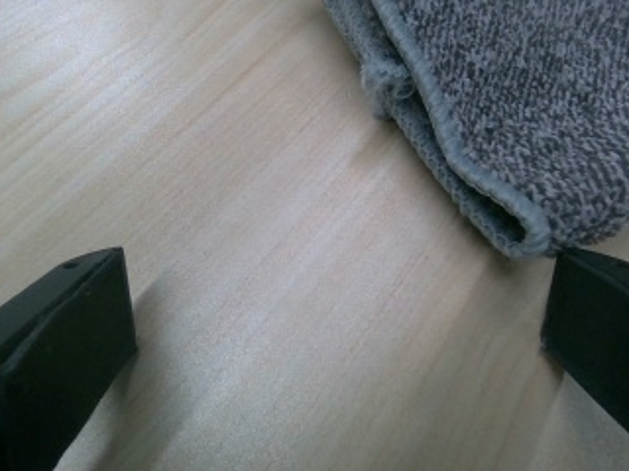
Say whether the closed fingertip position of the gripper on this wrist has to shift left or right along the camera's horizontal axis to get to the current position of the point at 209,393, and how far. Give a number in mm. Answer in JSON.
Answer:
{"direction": "left", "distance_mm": 28}

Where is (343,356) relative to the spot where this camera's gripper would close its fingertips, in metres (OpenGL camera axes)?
(0.002, -0.021, 0.012)

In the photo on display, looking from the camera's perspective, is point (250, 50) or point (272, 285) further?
point (250, 50)

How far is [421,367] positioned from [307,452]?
0.107 feet

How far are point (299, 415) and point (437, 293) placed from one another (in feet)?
0.149

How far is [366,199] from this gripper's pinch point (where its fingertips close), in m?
0.022

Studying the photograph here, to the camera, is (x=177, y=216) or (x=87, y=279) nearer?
(x=87, y=279)

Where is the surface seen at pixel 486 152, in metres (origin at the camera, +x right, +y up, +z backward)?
(0.043, 0.021, -0.108)

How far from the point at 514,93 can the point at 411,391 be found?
0.083 metres

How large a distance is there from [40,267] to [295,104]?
0.283 feet

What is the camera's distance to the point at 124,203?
0.379 feet

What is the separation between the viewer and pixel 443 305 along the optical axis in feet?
0.358

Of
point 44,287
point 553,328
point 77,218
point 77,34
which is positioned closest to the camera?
point 44,287

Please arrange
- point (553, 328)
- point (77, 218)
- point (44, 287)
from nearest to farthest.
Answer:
point (44, 287) → point (553, 328) → point (77, 218)

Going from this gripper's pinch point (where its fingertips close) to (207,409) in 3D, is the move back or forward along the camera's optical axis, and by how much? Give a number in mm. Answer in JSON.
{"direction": "back", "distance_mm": 20}

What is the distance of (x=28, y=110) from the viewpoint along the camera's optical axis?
0.128 m

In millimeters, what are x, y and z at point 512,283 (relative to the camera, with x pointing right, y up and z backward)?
(51, -13, -113)

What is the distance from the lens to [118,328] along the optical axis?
0.078 m

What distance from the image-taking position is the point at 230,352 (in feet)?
0.329

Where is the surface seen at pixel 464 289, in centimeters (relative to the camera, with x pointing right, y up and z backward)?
(3.8, -1.4, -11.1)

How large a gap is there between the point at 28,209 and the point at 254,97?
0.241 feet

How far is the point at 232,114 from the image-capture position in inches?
5.18

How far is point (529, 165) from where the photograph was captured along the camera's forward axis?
0.106 metres

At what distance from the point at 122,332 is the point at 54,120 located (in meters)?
0.083

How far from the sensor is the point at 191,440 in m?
0.091

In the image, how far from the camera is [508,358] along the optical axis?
104 mm

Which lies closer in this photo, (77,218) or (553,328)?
(553,328)
